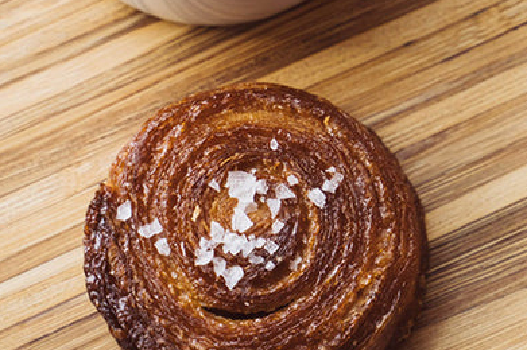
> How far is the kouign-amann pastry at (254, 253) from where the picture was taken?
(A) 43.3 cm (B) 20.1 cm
(A)
